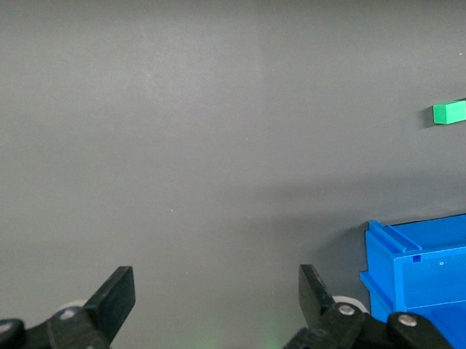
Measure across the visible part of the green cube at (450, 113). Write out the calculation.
Physical span ≈ 3.7 cm
Opposite edges: (449, 103), (451, 123)
Span in pixels = √((451 - 449)² + (123 - 103)²) = 20 px
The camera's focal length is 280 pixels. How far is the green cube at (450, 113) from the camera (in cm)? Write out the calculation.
Depth = focal length · physical span / span in pixels = 280 · 3.7 / 20 = 51.8 cm
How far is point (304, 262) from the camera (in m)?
0.600
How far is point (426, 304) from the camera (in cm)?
61.8
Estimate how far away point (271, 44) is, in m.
0.511
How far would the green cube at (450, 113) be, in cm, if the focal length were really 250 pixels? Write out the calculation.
Depth = focal length · physical span / span in pixels = 250 · 3.7 / 20 = 46.2 cm
